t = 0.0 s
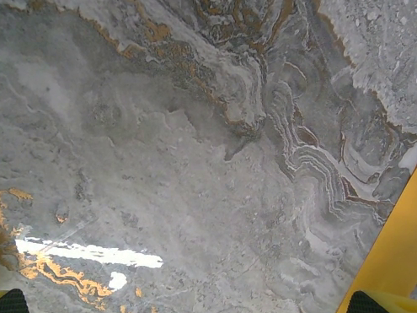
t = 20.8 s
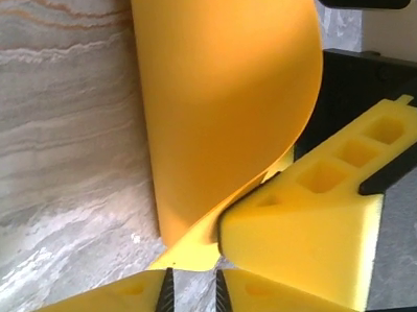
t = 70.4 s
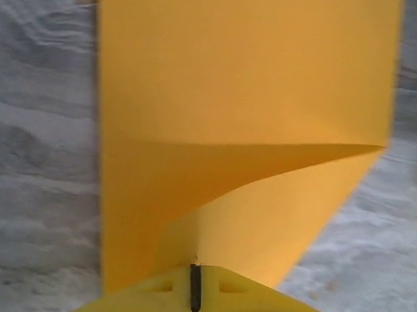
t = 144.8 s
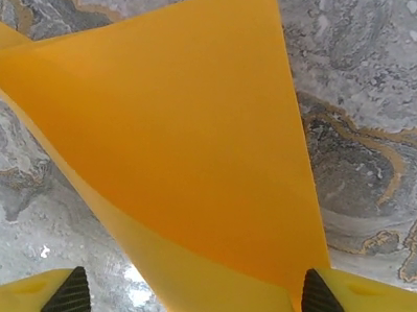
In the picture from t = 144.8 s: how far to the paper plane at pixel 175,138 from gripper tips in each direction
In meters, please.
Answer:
Approximately 0.005 metres left, 0.024 metres up and 0.029 metres forward.
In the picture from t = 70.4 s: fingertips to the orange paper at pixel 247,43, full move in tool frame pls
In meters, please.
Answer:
Travel 0.013 metres right, 0.047 metres up and 0.039 metres forward.
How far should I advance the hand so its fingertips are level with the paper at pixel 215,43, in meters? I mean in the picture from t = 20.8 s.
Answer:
Estimated 0.023 metres.
